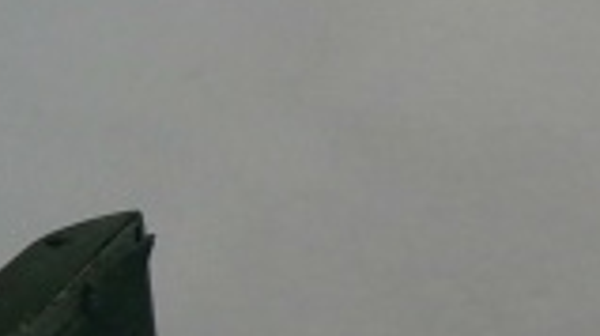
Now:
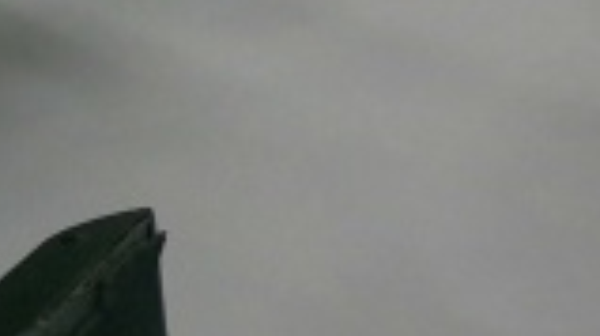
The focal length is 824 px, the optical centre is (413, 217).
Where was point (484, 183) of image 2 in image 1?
out of view
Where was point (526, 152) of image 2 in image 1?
out of view
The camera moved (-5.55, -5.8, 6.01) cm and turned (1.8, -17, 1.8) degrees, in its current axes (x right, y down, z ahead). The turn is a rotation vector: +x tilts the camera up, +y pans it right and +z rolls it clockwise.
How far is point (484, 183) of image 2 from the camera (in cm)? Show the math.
In image 1: out of view, so can't triangulate
Depth ≈ 21.2 cm
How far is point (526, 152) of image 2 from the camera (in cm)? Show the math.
In image 1: out of view, so can't triangulate
Depth ≈ 21.4 cm
